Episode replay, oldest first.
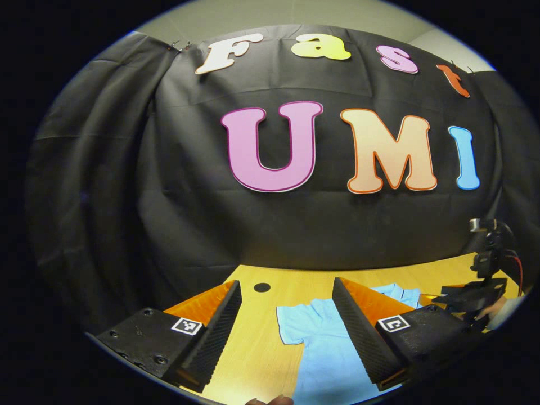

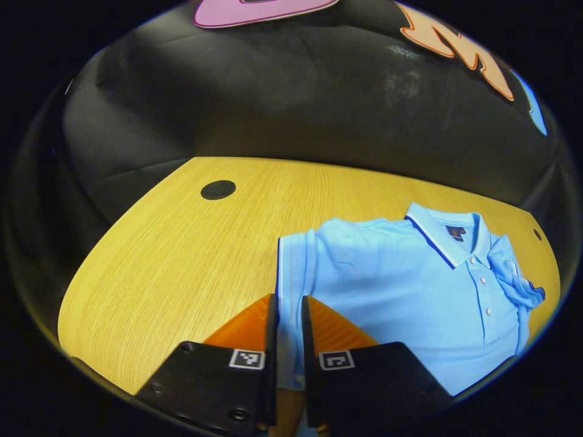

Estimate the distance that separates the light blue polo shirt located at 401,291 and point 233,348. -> ~0.147 m
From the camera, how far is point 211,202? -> ~0.240 m
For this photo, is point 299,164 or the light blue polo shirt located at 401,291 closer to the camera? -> the light blue polo shirt located at 401,291
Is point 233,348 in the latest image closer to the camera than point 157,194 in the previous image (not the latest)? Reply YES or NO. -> YES
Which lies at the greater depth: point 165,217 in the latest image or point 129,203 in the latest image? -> point 129,203 in the latest image
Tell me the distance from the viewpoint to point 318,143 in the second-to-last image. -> ~0.473 m
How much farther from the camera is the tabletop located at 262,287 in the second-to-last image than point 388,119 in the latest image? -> 0.259 m
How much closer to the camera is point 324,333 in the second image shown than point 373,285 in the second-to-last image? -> 0.346 m
